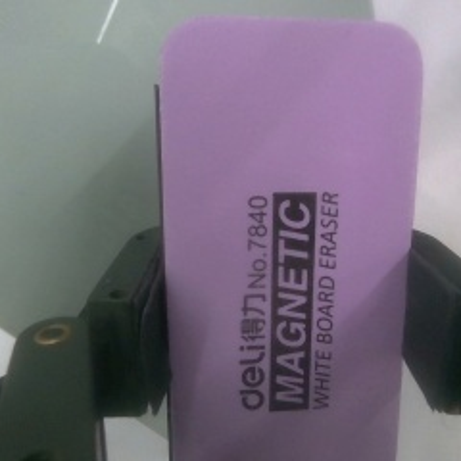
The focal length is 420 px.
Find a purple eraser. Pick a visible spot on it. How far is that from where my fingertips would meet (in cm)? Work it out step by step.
Where the fingertips would meet: pixel (273, 258), depth ≈ 11.4 cm
Purple eraser: pixel (292, 93), depth ≈ 7.6 cm
Ahead = object depth − fingertip depth = 7.6 − 11.4 = -3.8 cm
Right of the fingertips ≈ 0.0 cm
Down from the fingertips ≈ -3.3 cm
Straight-line distance = √(ahead² + right² + down²) = √((-3.8)² + 0.0² + (-3.3)²) = 5.0 cm
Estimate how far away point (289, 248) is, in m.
0.08
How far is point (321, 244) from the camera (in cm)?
8.1
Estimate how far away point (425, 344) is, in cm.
7.8
